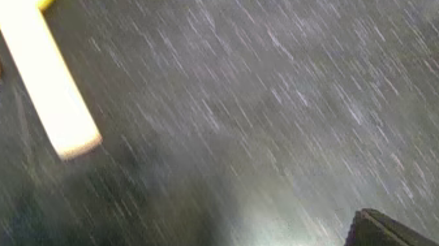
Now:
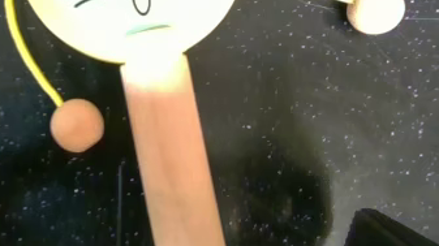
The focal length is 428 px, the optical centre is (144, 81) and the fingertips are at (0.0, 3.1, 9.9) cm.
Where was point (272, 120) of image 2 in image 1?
[111, 38]
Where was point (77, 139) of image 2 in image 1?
out of view
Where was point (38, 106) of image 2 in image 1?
out of view
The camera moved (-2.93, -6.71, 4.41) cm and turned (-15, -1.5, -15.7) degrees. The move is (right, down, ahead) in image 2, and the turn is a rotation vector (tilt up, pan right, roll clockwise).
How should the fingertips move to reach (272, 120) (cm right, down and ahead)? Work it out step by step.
Same point in image 1: (111, 38)
Lens distortion: small
With the camera's turn undone = (111, 38) rotated by (15, 1.5, 15.7) degrees = (150, -86)
Disparity in y = -86 − 120 = -206 px
Pixels from centre = -86 − 81 = -167 px
Depth = (focal length × move down − pixels from centre × move ahead) ÷ disparity = (428 × (-6.71) − (-167) × 4.41) ÷ (-206) = (-2871.88 − (-736.47)) ÷ (-206) = -2135.41 ÷ (-206) = 10.4 cm
Right of the camera = (x − centre x) × depth ÷ focal length = (272 − 144) × 10.4 ÷ 428 = 3.1 cm
Down from the camera = (y − centre y) × depth ÷ focal length = (120 − 81) × 10.4 ÷ 428 = 0.9 cm
Offset = (right, down, depth) − fingertips = (3.1, 0.9, 10.4) − (0.0, 3.1, 9.9) = (3.1, -2.2, 0.5) cm
Would closing now pinch that exact spot? maybe
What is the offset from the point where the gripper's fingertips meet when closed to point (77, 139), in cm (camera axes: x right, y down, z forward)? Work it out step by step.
Same point in image 1: out of view, so can't triangulate
Estimated depth ≈ 9.3 cm
Right of the camera = (x − centre x) × depth ÷ focal length = (77 − 144) × 9.3 ÷ 428 = -1.5 cm
Down from the camera = (y − centre y) × depth ÷ focal length = (139 − 81) × 9.3 ÷ 428 = 1.3 cm
Offset = (right, down, depth) − fingertips = (-1.5, 1.3, 9.3) − (0.0, 3.1, 9.9) = (-1.5, -1.8, -0.6) cm
Would closing now pinch that exact spot? no
